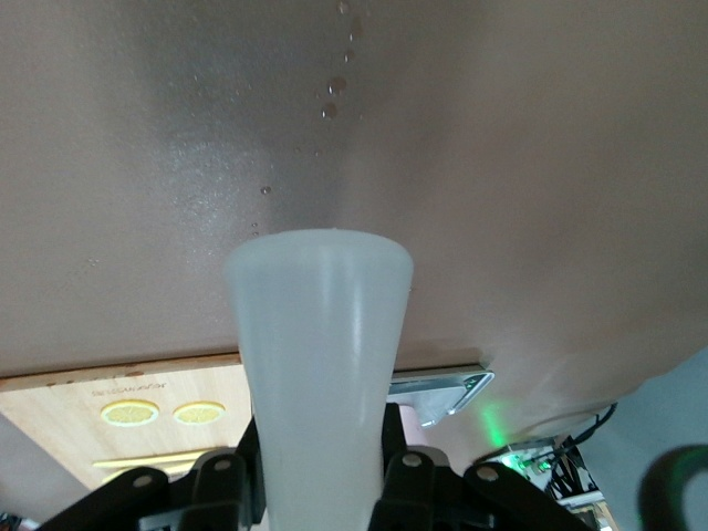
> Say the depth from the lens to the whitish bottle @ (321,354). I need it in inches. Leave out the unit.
5.3
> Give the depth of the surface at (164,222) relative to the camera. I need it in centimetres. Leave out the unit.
30.7
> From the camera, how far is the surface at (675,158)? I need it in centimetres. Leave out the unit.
37.4
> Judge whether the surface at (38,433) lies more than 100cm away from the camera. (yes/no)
no
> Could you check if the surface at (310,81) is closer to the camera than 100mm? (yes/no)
no
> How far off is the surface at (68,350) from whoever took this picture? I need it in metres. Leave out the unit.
0.395
